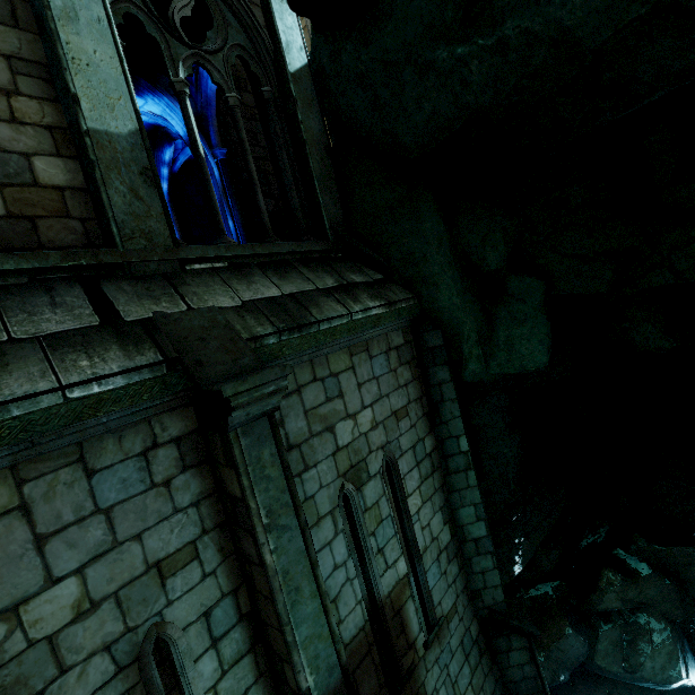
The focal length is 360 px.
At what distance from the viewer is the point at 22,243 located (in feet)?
11.9

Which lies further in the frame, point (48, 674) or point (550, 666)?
point (550, 666)

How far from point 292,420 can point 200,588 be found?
6.04 ft

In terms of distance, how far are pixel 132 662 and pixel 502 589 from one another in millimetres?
6320

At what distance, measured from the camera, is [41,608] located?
2.67 meters

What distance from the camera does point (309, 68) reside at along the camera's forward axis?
6.26m

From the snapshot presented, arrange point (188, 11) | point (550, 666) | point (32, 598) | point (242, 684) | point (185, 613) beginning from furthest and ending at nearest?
point (550, 666) → point (188, 11) → point (242, 684) → point (185, 613) → point (32, 598)

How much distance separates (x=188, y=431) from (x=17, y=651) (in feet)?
5.96

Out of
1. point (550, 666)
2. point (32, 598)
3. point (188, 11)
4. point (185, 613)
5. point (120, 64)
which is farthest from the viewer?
point (550, 666)

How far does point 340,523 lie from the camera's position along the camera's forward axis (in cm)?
475

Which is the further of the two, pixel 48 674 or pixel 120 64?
pixel 120 64

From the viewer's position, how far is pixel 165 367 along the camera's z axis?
327 cm

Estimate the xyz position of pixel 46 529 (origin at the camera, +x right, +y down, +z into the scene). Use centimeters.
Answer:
(-226, 138, 274)

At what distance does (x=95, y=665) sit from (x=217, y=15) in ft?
26.5

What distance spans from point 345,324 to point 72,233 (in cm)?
325

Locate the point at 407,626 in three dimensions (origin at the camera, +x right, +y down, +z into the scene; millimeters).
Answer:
(906, 4201, 5436)

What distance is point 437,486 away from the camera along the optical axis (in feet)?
21.1

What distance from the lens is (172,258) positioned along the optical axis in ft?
13.7

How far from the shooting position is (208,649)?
3.45m

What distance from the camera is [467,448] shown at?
6.58 metres

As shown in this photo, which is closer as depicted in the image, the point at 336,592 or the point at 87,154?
the point at 87,154

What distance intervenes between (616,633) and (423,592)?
37.2 feet

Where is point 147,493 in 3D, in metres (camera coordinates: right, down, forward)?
(-1.78, 1.31, 3.24)
